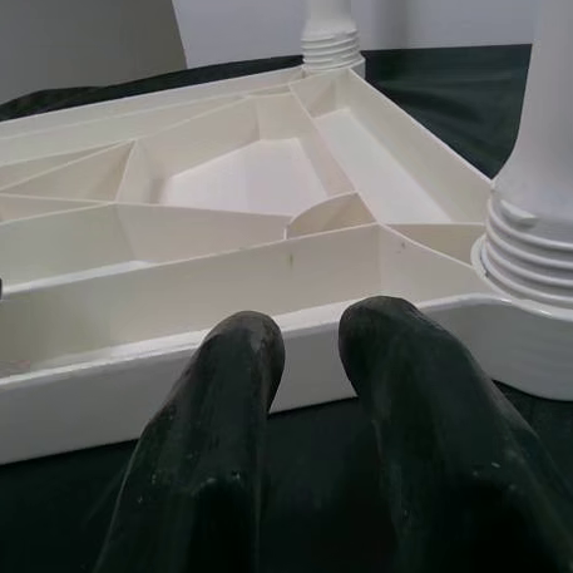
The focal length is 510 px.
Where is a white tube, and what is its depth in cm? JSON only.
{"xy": [330, 44], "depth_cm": 46.1}
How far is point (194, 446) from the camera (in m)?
0.060
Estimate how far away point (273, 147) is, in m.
0.345
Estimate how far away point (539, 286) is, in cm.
13.3
